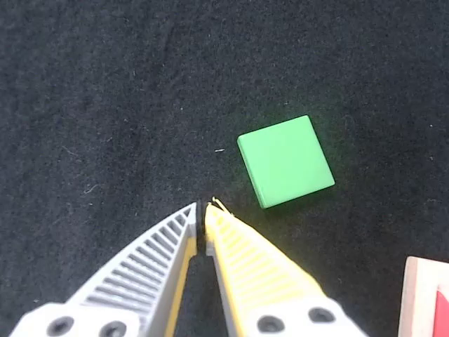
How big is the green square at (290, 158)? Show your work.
Actual span: about 3.5 cm
Opposite edges: (248, 173), (321, 148)
Span in the image = sqrt((321 - 248)^2 + (173 - 148)^2) = 77 px
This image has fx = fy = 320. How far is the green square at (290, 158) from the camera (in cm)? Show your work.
Depth = focal length * actual span / span in the image = 320 * 3.5 / 77 = 14.5 cm
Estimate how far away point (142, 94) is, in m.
0.155
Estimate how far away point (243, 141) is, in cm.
14.6
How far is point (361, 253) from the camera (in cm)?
14.8
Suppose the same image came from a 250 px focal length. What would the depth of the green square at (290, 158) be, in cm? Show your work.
Depth = focal length * actual span / span in the image = 250 * 3.5 / 77 = 11.4 cm
